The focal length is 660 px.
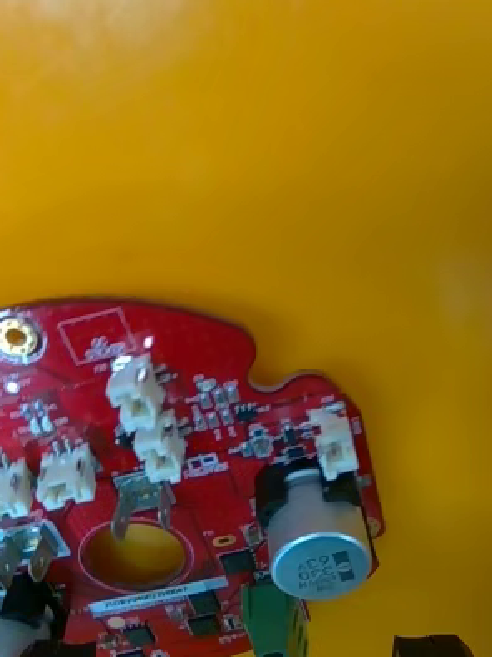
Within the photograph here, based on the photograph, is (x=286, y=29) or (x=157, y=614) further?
(x=157, y=614)

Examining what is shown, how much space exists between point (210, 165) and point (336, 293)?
0.095ft

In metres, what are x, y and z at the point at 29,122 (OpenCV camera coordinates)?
(-0.032, -0.031, 0.099)

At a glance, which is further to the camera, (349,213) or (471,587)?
(471,587)

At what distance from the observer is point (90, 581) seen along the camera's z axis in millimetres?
123

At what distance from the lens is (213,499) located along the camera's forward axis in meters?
0.115

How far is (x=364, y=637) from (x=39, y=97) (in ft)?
0.403

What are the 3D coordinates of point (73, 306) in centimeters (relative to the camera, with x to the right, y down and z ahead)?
(-2.6, -0.3, 9.8)

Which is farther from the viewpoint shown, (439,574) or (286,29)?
(439,574)

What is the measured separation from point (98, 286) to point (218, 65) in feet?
0.129

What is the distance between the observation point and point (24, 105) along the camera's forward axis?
98mm

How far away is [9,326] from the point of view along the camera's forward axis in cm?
9.9

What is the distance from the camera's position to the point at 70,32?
95mm

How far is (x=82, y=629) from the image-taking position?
0.426 feet

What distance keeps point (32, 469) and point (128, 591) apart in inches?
1.33

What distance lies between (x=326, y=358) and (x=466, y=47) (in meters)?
0.053

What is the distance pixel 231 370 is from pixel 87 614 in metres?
0.063

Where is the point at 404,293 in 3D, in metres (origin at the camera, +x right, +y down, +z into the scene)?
(0.026, -0.006, 0.109)

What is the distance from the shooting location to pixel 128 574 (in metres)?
0.125

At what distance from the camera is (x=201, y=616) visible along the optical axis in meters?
0.129

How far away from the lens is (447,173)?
102mm
